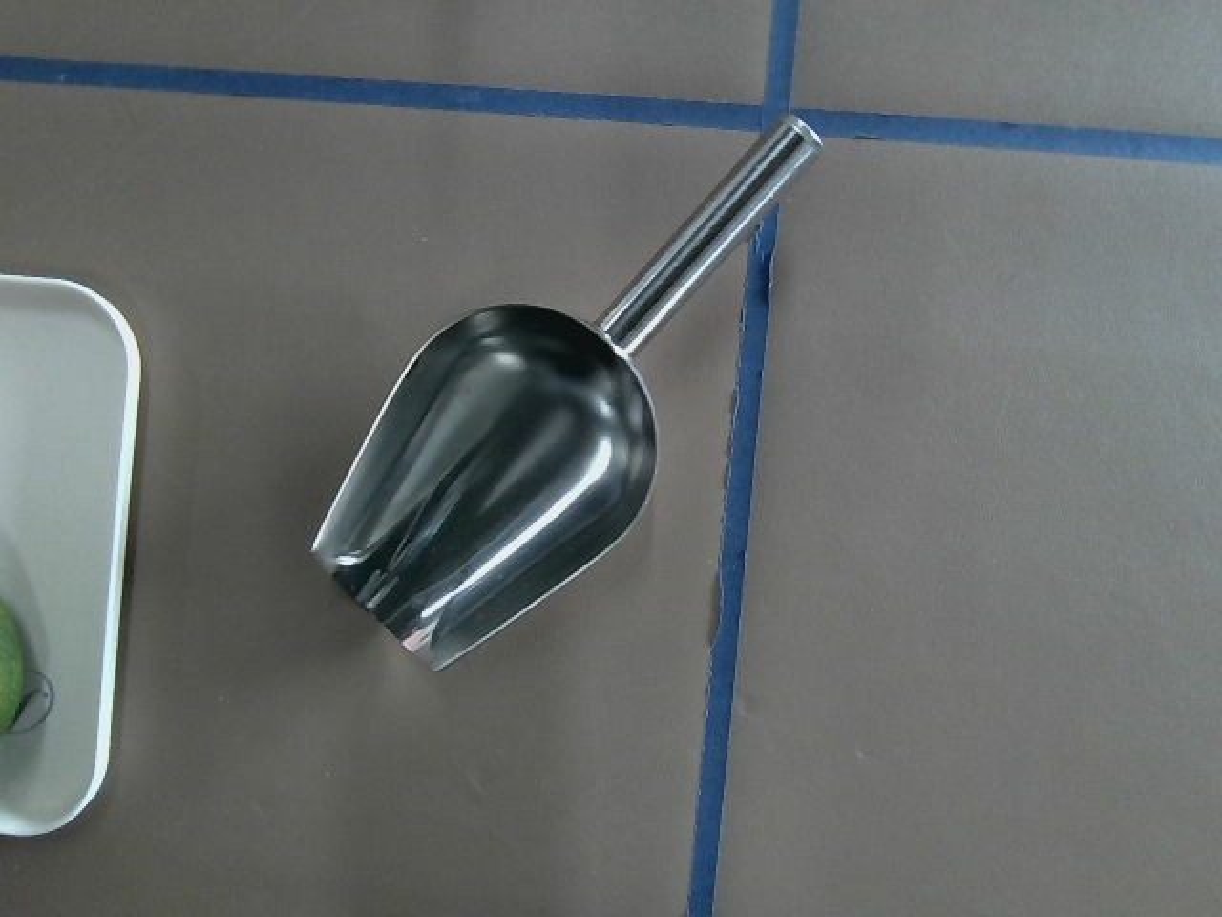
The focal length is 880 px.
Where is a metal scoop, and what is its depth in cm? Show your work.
Pixel: (503, 469)
Endpoints: (360, 603), (819, 144)
Size in pixels = √((819 − 360)² + (603 − 144)²) = 649 px
True size ≈ 24.2 cm
Depth = focal length × true size ÷ size in pixels = 880 × 24.2 ÷ 649 = 32.8 cm
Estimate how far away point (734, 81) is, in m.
0.35
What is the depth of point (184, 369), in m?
0.37
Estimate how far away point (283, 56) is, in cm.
36.5
